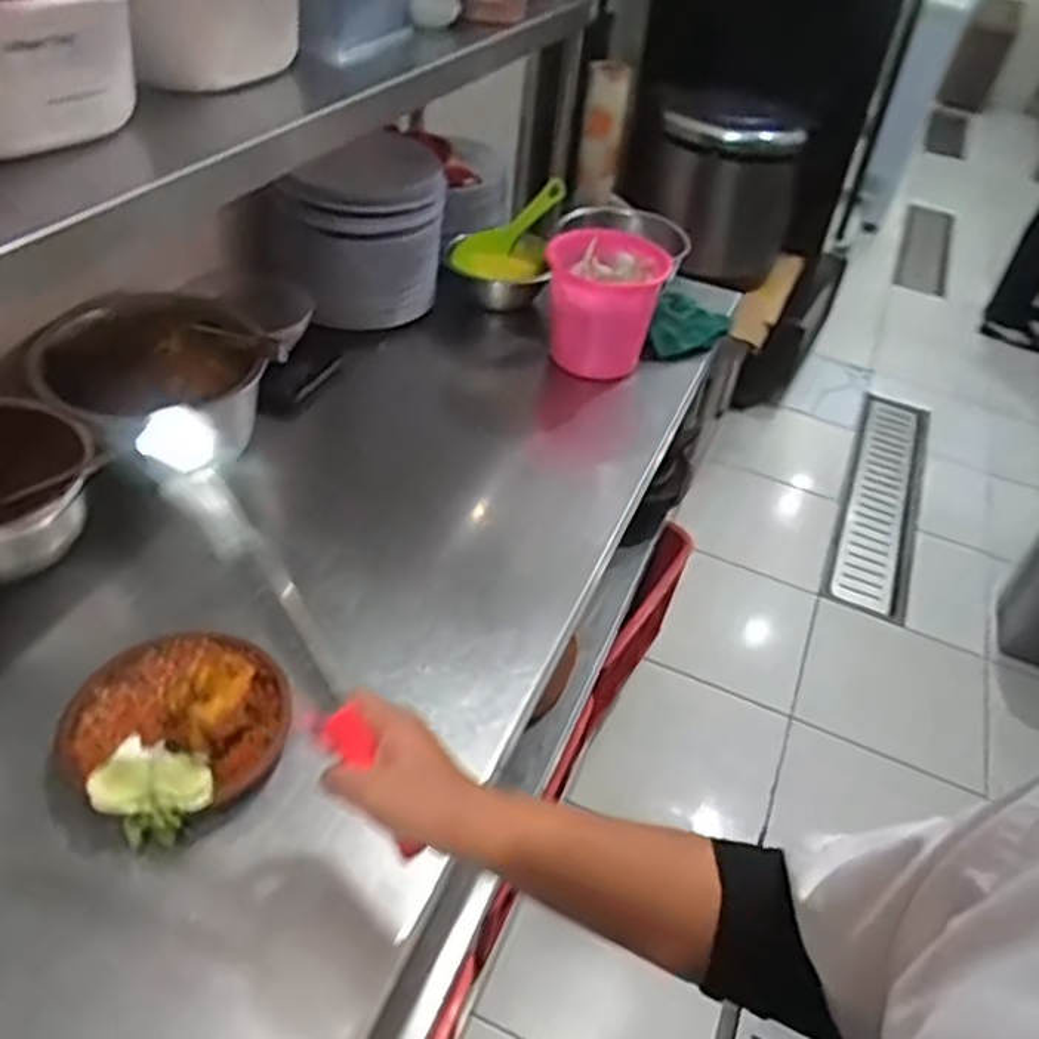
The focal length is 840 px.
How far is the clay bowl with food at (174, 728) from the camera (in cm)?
64.4
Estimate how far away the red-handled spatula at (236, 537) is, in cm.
48.8
